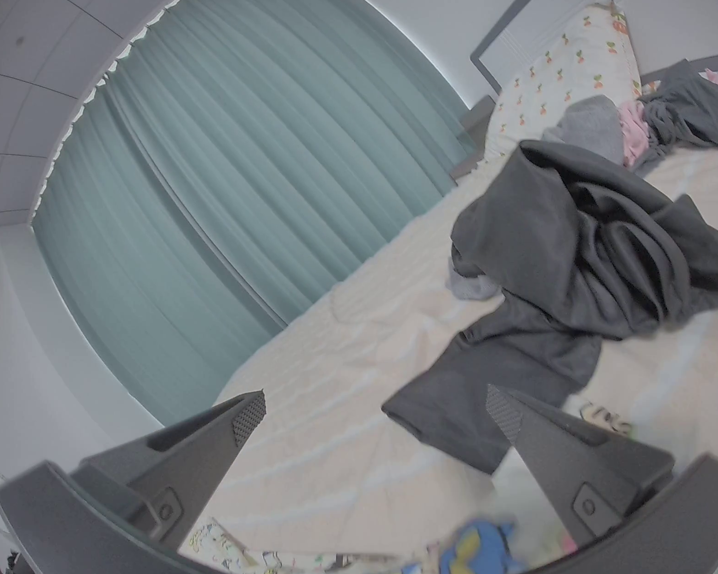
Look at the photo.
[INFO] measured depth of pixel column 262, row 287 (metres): 1.33
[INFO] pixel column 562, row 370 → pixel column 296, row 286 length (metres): 1.31
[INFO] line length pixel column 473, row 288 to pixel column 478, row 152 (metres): 1.23
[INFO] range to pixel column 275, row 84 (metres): 1.04
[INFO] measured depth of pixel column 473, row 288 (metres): 0.27
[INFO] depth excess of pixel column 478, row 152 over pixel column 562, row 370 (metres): 0.98
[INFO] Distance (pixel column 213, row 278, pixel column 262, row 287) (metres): 0.32
